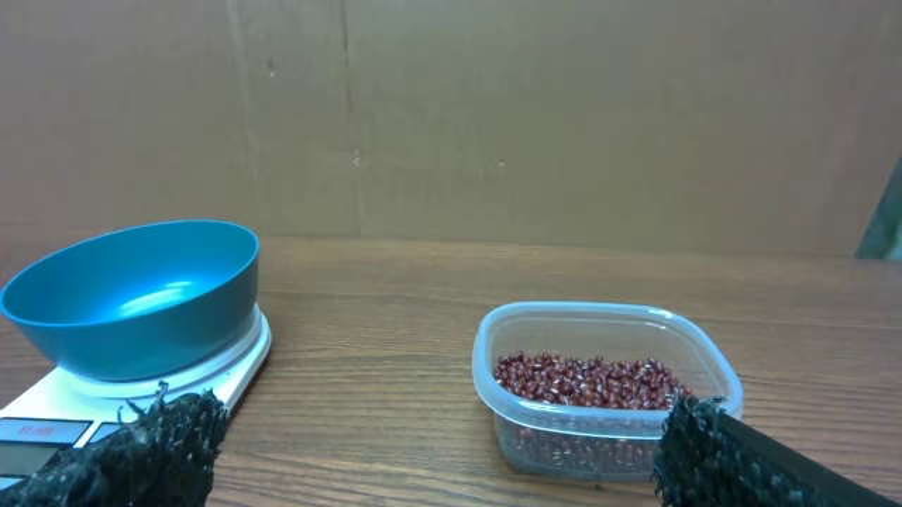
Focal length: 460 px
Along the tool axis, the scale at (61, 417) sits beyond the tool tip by 16 centimeters.
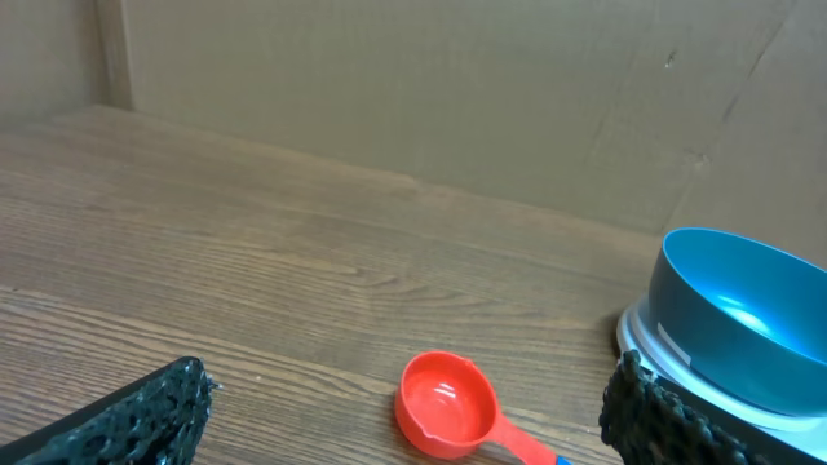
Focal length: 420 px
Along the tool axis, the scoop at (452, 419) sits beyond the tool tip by 12 centimeters.
